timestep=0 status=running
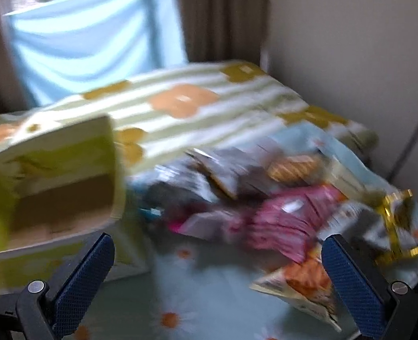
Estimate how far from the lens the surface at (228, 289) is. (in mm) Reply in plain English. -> 296 mm or so.
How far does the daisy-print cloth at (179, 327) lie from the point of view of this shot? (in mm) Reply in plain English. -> It's 264 mm away.
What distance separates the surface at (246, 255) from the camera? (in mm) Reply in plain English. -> It's 331 mm away.
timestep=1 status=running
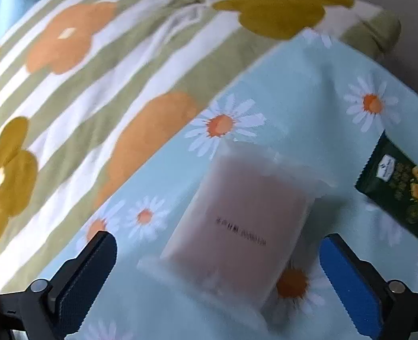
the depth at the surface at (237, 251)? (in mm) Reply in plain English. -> Looks like 125 mm.
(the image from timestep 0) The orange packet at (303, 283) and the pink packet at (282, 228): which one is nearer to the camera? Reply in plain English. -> It's the orange packet.
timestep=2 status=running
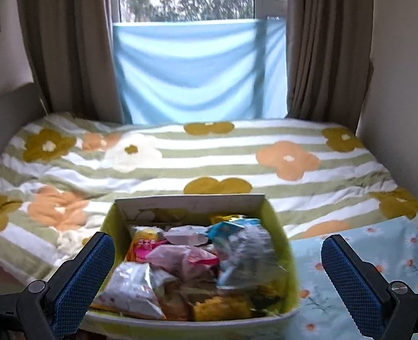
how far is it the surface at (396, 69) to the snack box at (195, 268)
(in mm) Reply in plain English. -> Around 1417 mm, point to point.
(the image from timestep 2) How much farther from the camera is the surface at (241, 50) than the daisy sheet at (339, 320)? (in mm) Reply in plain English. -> That's about 1022 mm.
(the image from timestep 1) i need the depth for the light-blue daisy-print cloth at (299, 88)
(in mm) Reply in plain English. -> 185 mm, roughly.
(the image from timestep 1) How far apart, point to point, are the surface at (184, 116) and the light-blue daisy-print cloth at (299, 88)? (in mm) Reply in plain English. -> Looks like 211 mm.
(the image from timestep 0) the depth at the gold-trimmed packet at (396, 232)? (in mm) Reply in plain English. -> The gold-trimmed packet at (396, 232) sits about 249 mm away.
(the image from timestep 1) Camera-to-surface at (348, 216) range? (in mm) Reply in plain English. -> Roughly 146 mm from the viewpoint.
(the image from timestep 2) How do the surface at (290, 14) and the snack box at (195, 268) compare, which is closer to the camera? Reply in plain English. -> That would be the snack box at (195, 268).
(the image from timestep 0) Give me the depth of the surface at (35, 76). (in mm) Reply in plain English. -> Looks like 1208 mm.
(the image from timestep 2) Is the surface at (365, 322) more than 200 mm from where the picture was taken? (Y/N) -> N
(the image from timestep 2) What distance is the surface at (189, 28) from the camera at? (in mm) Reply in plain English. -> Its depth is about 1312 mm.
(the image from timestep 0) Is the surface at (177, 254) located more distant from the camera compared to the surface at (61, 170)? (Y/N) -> N
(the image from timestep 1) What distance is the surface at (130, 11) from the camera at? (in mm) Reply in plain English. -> It's about 497 mm away.
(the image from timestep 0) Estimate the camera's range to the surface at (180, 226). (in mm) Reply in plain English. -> Roughly 340 mm from the viewpoint.
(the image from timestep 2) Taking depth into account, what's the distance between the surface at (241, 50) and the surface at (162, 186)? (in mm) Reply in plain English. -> Estimated: 959 mm.
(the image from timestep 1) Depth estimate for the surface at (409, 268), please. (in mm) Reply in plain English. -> The camera is 125 mm from the surface at (409, 268).
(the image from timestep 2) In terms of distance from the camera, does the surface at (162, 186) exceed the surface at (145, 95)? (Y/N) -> N
